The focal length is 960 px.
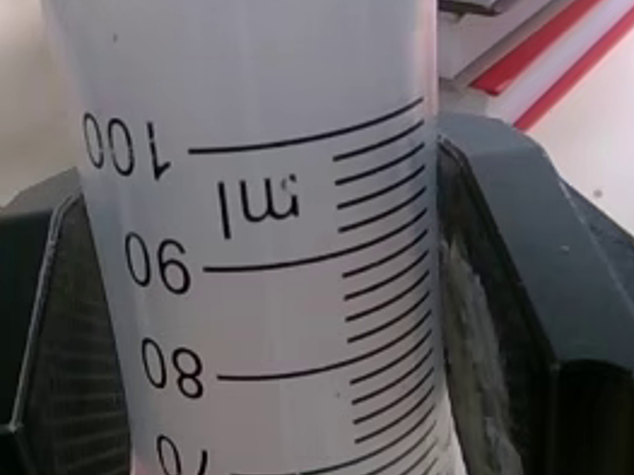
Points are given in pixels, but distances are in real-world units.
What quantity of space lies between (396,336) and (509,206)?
0.016 metres

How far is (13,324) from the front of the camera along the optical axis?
0.226ft

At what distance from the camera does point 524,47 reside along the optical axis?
1.485 ft

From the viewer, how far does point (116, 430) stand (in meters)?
0.085

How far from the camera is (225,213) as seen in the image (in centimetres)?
7.6

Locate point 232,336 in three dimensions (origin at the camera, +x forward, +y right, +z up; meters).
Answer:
(0.081, -0.007, -0.008)

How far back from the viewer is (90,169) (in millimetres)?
79

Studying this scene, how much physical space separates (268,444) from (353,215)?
23 millimetres

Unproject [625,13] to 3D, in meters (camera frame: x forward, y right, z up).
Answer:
(0.524, 0.162, 0.120)

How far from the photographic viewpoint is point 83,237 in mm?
85

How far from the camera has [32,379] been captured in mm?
65

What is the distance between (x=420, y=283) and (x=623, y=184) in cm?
33.7

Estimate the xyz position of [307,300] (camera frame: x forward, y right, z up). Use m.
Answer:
(0.080, -0.001, -0.005)

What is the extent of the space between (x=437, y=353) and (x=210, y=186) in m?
0.029

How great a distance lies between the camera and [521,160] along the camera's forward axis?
82 millimetres

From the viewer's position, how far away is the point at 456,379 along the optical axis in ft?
0.289

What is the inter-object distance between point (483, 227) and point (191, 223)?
0.90 inches
